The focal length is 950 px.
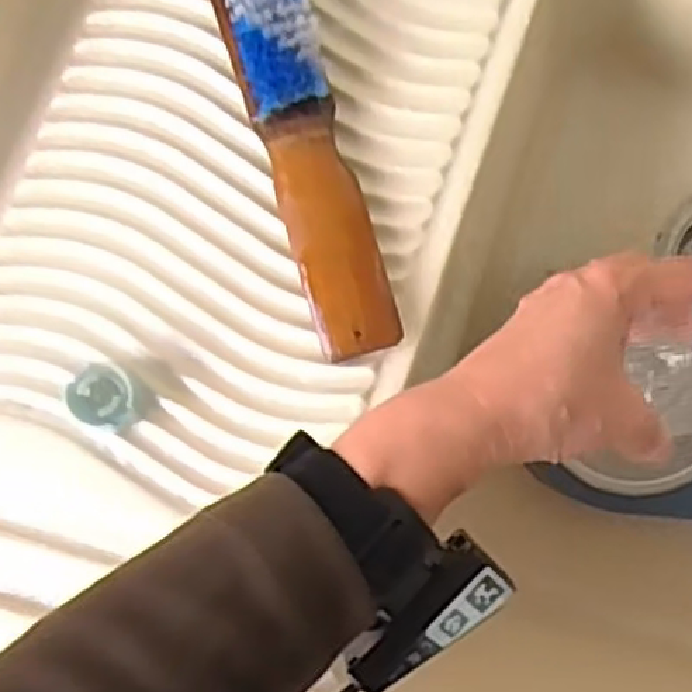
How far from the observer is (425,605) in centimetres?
35.4

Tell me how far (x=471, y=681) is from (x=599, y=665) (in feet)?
0.300

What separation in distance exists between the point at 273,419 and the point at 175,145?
137 mm

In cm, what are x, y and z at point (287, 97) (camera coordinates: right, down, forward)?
(-2.5, -11.0, 44.7)

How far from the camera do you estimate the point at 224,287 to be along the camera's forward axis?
1.519 feet

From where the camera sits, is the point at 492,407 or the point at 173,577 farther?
the point at 492,407

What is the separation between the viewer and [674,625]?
2.099ft

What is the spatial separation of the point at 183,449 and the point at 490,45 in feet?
0.802

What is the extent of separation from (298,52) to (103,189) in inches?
4.43

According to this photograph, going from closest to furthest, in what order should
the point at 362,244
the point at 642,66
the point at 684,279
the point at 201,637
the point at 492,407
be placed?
the point at 201,637 → the point at 492,407 → the point at 684,279 → the point at 362,244 → the point at 642,66

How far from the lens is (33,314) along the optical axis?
466mm

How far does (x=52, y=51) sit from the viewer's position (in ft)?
1.642

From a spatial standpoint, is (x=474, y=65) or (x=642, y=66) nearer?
(x=474, y=65)

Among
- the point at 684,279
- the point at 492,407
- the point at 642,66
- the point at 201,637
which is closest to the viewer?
the point at 201,637

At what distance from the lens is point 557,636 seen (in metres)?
0.639

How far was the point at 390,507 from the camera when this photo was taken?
1.068 feet

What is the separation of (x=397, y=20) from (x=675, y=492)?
12.49 inches

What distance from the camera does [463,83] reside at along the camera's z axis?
47.3cm

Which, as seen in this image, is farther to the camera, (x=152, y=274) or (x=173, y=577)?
(x=152, y=274)

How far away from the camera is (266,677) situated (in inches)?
12.13

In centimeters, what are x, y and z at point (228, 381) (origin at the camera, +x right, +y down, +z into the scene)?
(-5.4, 1.8, 45.7)

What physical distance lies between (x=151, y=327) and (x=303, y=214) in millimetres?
88

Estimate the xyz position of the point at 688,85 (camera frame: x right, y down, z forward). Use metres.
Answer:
(0.216, -0.164, 0.598)
